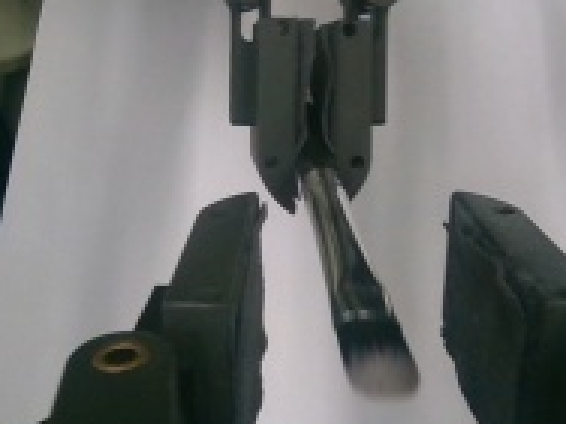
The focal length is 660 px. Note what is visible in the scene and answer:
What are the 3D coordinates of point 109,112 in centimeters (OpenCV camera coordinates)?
(-6.7, -3.9, 25.5)

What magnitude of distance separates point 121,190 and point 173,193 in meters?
0.02

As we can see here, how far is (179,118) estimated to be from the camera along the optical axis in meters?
0.26

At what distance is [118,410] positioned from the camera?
64 millimetres

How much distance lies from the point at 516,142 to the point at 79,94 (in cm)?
17.5

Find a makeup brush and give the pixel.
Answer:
(356, 287)

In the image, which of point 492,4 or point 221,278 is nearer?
point 221,278

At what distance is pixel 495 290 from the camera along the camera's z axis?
0.08 meters

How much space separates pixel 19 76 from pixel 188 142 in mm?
103

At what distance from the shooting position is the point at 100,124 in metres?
0.25

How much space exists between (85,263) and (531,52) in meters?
0.20

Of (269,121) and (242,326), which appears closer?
(242,326)

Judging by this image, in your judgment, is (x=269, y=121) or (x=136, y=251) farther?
(x=136, y=251)

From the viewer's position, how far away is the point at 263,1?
123mm

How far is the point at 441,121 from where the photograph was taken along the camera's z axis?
0.868ft

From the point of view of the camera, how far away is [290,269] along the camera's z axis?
0.24 meters

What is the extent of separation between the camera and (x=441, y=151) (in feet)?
0.85

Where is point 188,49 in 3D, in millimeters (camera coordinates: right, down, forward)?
(-38, -66, 266)
